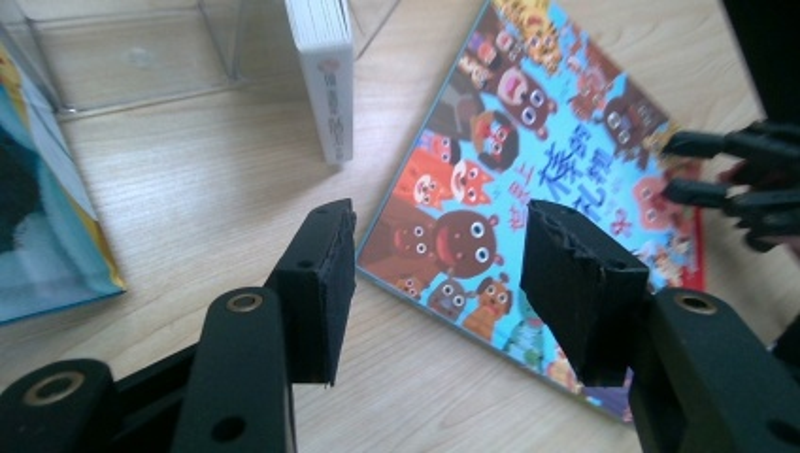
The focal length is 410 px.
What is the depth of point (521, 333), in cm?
25.7
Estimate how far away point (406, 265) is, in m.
0.231
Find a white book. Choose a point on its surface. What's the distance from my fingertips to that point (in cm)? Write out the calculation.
Where the fingertips would meet: at (437, 250), depth ≈ 11.2 cm
White book: at (325, 76), depth ≈ 12.8 cm
Ahead = object depth - fingertip depth = 12.8 - 11.2 = 1.6 cm
Right of the fingertips ≈ -3.3 cm
Down from the fingertips ≈ -5.4 cm
Distance = √(ahead² + right² + down²) = √(1.6² + (-3.3)² + (-5.4)²) = 6.5 cm
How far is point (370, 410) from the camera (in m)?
0.229
